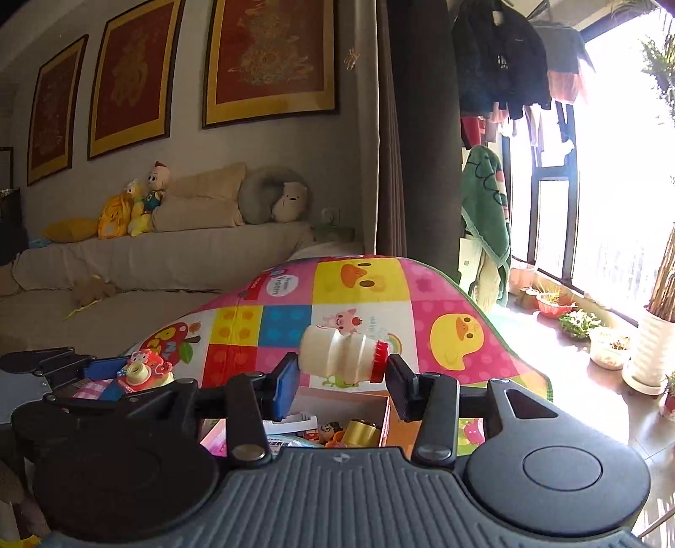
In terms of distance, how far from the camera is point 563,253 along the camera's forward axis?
2.321 metres

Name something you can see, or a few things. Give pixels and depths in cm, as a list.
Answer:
- red cap (379,362): 12.7 cm
- beige sofa (147,258): 130.2 cm
- colourful cartoon play mat (379,303): 63.4 cm

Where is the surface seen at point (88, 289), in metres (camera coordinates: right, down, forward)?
(-1.224, 0.022, 1.168)

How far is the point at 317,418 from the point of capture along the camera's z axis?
0.394m

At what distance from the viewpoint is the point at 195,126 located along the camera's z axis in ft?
4.442

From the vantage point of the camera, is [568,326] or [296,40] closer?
[296,40]

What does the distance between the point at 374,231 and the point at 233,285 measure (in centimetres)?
68.7

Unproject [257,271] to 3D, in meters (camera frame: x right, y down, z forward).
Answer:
(-0.347, -0.057, 1.280)

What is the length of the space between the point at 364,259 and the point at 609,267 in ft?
7.119

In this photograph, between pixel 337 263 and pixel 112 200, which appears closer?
pixel 337 263

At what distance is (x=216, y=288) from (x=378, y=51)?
111.5 cm

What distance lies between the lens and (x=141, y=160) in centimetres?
140.4

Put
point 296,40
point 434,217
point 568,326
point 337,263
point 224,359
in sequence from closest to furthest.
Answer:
point 224,359 < point 337,263 < point 434,217 < point 296,40 < point 568,326

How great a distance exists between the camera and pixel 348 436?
1.108ft

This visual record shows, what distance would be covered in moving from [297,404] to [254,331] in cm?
21.5

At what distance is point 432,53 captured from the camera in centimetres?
90.2

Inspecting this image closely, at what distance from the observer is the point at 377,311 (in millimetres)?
623

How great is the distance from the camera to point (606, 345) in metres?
1.342
